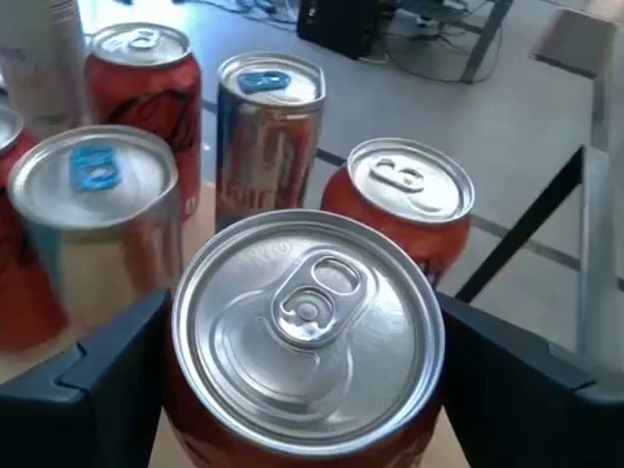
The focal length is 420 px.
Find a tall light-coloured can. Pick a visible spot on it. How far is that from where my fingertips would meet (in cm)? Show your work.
Where the fingertips would meet: pixel (305, 307), depth ≈ 10.9 cm
Tall light-coloured can: pixel (94, 195), depth ≈ 13.2 cm
Forward = object depth - fingertip depth = 13.2 - 10.9 = 2.3 cm
Right of the fingertips ≈ -6.4 cm
Down from the fingertips ≈ -3.1 cm
Straight-line distance = sqrt(forward^2 + right^2 + down^2) = sqrt(2.3^2 + (-6.4)^2 + (-3.1)^2) = 7.5 cm
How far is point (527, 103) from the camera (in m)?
2.505
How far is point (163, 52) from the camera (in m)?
0.227
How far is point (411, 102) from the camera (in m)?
2.365
